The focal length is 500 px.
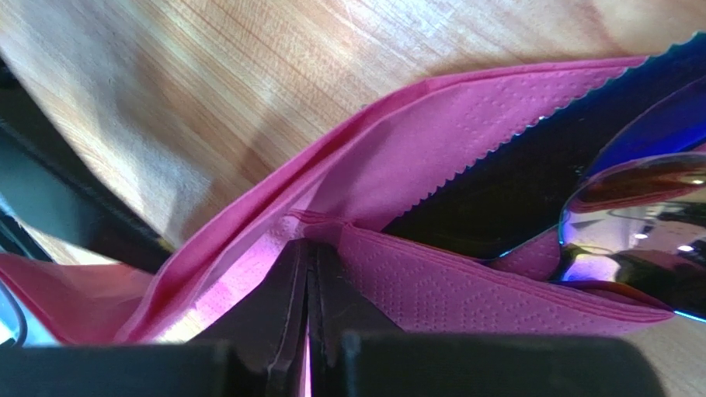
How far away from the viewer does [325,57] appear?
111mm

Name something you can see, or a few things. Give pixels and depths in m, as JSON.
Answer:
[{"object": "utensils", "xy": [636, 174], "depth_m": 0.084}]

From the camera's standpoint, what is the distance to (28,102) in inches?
5.38

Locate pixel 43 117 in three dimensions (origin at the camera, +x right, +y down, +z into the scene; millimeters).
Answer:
(-91, -24, 139)

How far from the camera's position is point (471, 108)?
9.6 cm

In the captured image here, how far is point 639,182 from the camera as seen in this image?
84 millimetres

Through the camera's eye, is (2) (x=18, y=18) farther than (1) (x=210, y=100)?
Yes

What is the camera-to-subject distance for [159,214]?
0.676 ft

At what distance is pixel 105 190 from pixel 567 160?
0.13 metres

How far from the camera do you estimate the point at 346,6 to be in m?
0.10

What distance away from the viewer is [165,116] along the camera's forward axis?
161mm

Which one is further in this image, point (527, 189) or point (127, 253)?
point (127, 253)

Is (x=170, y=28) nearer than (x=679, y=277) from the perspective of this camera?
No

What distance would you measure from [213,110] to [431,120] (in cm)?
7.2

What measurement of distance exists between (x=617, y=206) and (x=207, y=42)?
0.10 m

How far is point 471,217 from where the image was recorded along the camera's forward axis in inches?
4.28

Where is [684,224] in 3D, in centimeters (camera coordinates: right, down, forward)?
(5.2, 0.4, 8.3)

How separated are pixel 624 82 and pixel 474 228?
41 millimetres
